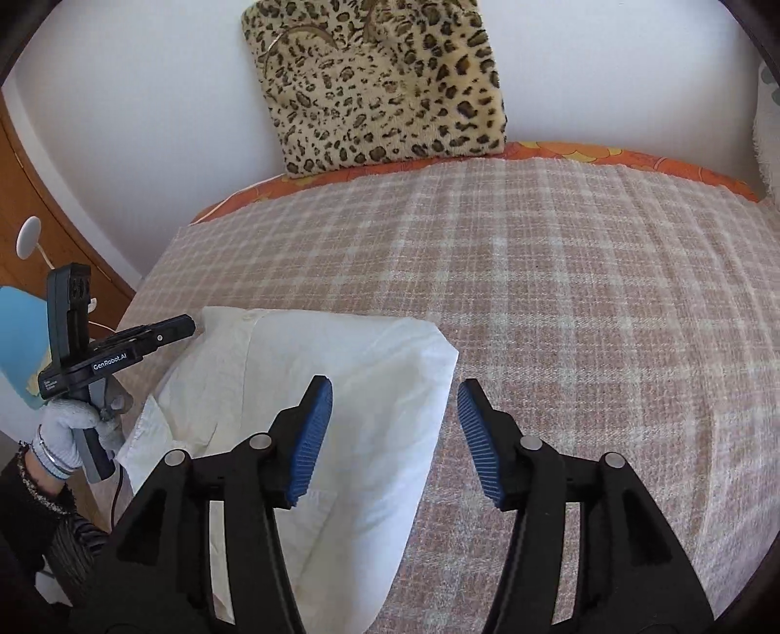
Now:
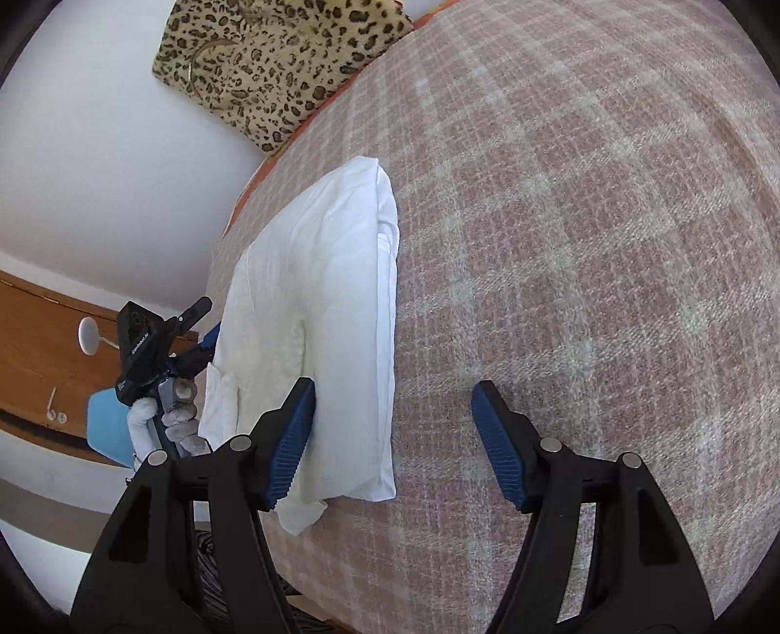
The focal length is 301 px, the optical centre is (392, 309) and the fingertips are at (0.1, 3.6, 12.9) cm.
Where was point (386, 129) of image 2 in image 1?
[446, 272]
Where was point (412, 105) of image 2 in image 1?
[483, 265]
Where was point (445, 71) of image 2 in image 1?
[529, 248]
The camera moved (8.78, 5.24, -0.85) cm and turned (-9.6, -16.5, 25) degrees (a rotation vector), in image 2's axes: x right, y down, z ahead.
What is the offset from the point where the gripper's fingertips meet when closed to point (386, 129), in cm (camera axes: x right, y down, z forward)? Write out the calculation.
In image 1: (446, 272)
Lens distortion: noticeable, but triangulation still works here
With the camera's turn undone = (446, 272) rotated by (9.6, 16.5, -25) degrees = (508, 172)
Shift in x = 508 - 386 = 122 px
Pixels from centre = 508 - 392 = 116 px
Depth = (focal length * move right - pixels from centre * move ahead) / shift = (301 * 8.78 - 116 * (-0.85)) / 122 = (2642.78 - (-98.6)) / 122 = 2741.38 / 122 = 22.5 cm
Right of the camera ~ -0.5 cm
Down from the camera ~ -15.4 cm
From the fingertips = (right, down, depth) - fingertips = (-0.5, -15.4, 22.5) - (0.1, 3.6, 12.9) = (-0.6, -19.0, 9.6) cm
If I closed now, would that point be between the fingertips? no
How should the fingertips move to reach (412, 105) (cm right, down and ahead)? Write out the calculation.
In image 1: (483, 265)
Lens distortion: noticeable, but triangulation still works here
With the camera's turn undone = (483, 265) rotated by (9.6, 16.5, -25) degrees = (549, 140)
Shift in x = 549 - 412 = 137 px
Pixels from centre = 549 - 392 = 157 px
Depth = (focal length * move right - pixels from centre * move ahead) / shift = (301 * 8.78 - 157 * (-0.85)) / 137 = (2642.78 - (-133.45)) / 137 = 2776.23 / 137 = 20.3 cm
Right of the camera ~ 1.6 cm
Down from the camera ~ -16.5 cm
From the fingertips = (right, down, depth) - fingertips = (1.6, -16.5, 20.3) - (0.1, 3.6, 12.9) = (1.5, -20.1, 7.4) cm
If I closed now, would that point be between the fingertips? no
